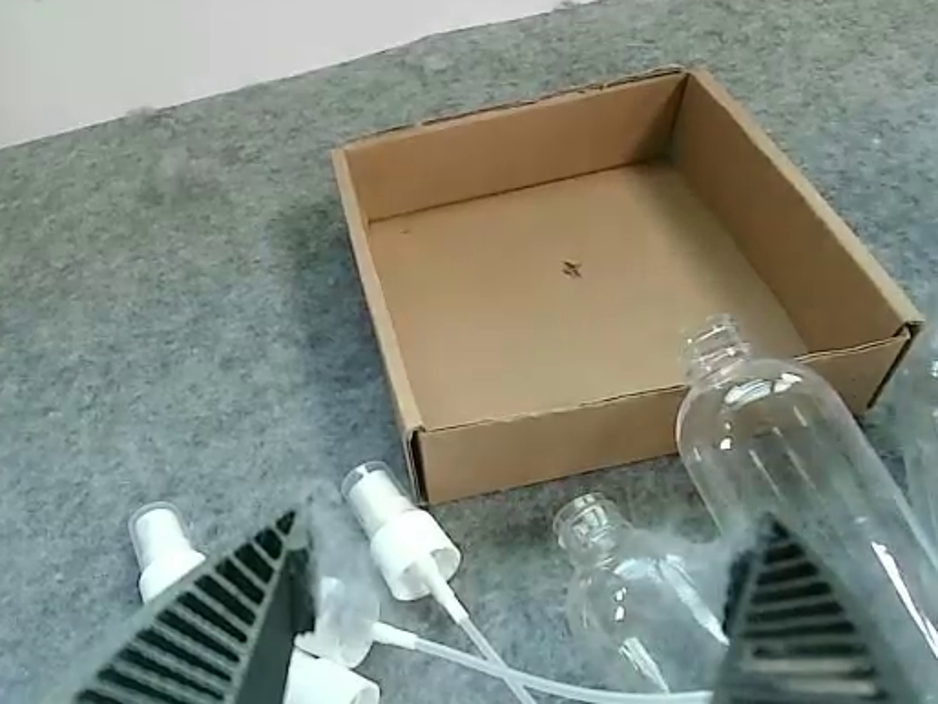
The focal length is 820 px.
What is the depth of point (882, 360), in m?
0.240
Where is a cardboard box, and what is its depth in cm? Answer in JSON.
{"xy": [384, 309], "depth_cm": 26.7}
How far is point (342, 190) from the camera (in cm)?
31.3
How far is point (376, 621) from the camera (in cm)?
23.7
